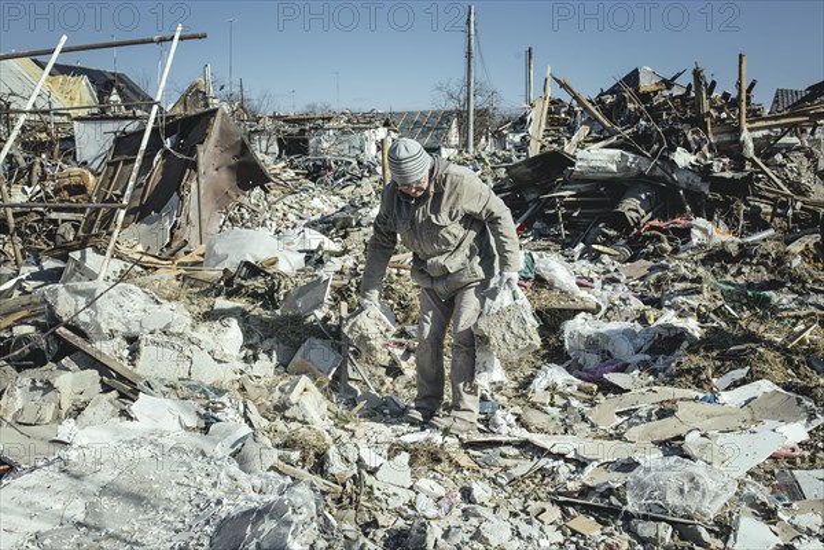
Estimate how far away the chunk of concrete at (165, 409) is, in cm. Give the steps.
Endpoints: (129, 407), (201, 420)
Real size ≈ 42.0 cm
Size in pixels = √((201 − 129)² + (420 − 407)²) = 73 px
Focal length ≈ 710 px
Distance from the camera = focal length × real size / size in pixels = 710 × 42.0 / 73 = 408.5 cm
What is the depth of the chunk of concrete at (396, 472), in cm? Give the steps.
Endpoints: (374, 475), (411, 475)
Real size ≈ 19.5 cm
Size in pixels = 411 − 374 = 37 px
Distance from the camera = focal length × real size / size in pixels = 710 × 19.5 / 37 = 374.2 cm
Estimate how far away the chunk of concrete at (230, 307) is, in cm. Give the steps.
Endpoints: (213, 303), (244, 312)
Real size ≈ 27.8 cm
Size in pixels = √((244 − 213)² + (312 − 303)²) = 32 px
Distance from the camera = focal length × real size / size in pixels = 710 × 27.8 / 32 = 616.8 cm
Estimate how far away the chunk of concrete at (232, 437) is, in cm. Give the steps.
Endpoints: (245, 424), (221, 450)
Real size ≈ 19.3 cm
Size in pixels = √((245 − 221)² + (450 − 424)²) = 35 px
Distance from the camera = focal length × real size / size in pixels = 710 × 19.3 / 35 = 391.5 cm
